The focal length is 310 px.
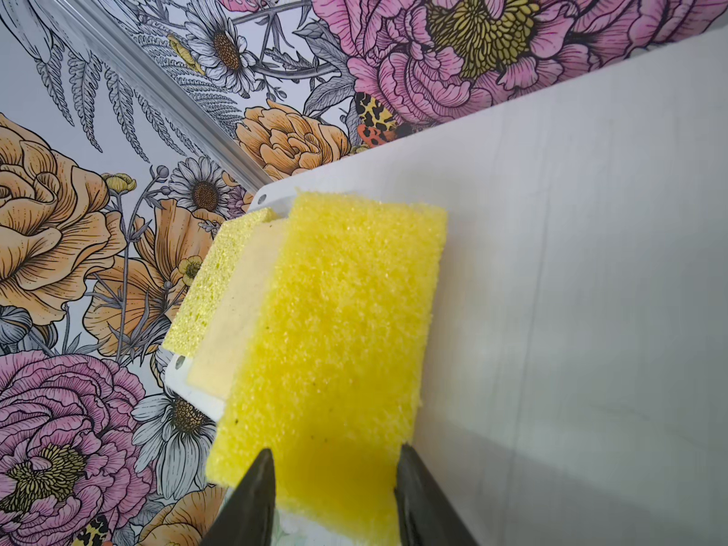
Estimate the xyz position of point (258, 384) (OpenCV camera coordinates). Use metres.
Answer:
(-0.039, 0.039, 0.108)

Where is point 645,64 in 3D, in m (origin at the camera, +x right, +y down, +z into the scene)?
(0.113, -0.079, 0.141)

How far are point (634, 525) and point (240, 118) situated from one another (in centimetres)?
63.2

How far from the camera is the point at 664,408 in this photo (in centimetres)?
8.6

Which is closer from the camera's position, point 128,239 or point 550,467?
point 550,467

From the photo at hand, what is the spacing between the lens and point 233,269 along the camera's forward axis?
0.227 meters

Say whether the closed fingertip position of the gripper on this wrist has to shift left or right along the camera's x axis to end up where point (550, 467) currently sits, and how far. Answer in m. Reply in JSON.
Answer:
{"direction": "right", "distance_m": 0.064}

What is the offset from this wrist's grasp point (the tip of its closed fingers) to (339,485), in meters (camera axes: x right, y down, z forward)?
(0.002, 0.009, 0.005)

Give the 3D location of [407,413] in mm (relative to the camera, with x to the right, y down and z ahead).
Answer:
(14, 45, 105)

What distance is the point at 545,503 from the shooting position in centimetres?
8.8

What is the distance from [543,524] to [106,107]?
0.680 m

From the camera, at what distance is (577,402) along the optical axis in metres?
0.096

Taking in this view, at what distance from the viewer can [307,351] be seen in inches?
4.42

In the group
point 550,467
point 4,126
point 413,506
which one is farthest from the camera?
point 4,126

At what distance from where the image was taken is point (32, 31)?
40.3 cm

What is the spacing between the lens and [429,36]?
1.124 ft

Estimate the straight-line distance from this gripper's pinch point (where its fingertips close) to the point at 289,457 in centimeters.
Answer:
1.7

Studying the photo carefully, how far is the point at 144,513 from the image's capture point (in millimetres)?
518

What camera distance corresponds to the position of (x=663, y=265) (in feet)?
0.336

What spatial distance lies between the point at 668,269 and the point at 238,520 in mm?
133

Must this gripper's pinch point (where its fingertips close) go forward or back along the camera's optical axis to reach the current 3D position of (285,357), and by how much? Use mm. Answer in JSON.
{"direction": "forward", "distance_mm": 21}

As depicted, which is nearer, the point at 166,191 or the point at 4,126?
the point at 4,126

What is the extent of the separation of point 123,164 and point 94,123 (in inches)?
2.48

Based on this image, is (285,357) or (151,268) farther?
(151,268)

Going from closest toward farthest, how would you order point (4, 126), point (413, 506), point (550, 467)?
1. point (413, 506)
2. point (550, 467)
3. point (4, 126)

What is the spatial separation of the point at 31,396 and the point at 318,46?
61.7 centimetres

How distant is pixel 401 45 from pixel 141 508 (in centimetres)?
80.8
